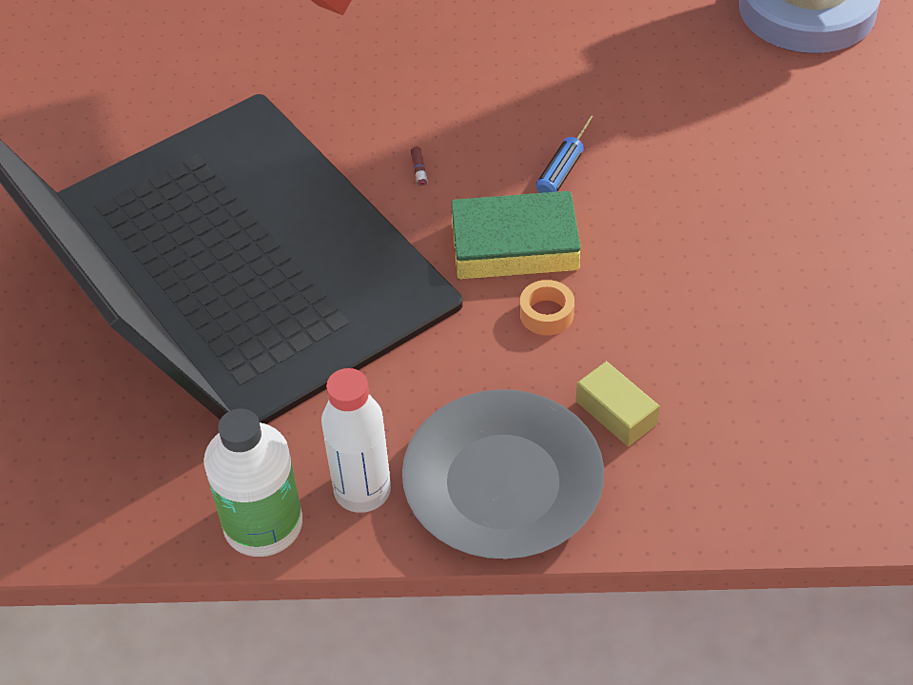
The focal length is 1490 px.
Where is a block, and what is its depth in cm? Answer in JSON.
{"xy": [617, 403], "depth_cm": 121.6}
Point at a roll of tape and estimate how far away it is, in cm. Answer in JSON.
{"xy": [547, 294], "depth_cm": 131.7}
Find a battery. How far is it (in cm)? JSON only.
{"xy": [418, 166], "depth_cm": 141.7}
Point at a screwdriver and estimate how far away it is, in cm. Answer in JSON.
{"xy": [561, 164], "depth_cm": 139.7}
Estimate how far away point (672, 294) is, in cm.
132.3
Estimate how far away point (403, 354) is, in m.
1.290
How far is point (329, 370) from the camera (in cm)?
126.6
